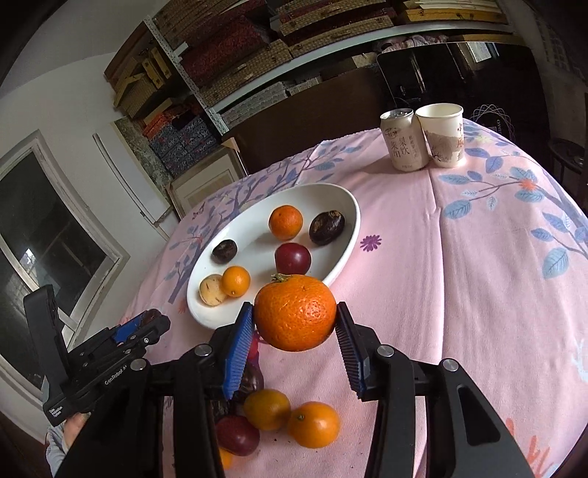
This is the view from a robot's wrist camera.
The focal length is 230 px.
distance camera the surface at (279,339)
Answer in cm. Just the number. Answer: 10
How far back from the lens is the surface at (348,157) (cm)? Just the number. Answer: 42
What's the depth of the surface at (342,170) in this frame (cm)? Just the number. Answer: 40
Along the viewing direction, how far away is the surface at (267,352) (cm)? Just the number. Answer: 21
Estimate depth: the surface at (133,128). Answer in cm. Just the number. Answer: 115
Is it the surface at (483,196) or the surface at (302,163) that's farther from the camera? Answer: surface at (302,163)
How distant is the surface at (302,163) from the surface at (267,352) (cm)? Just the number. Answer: 42
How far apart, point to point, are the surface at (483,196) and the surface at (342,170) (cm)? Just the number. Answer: 26
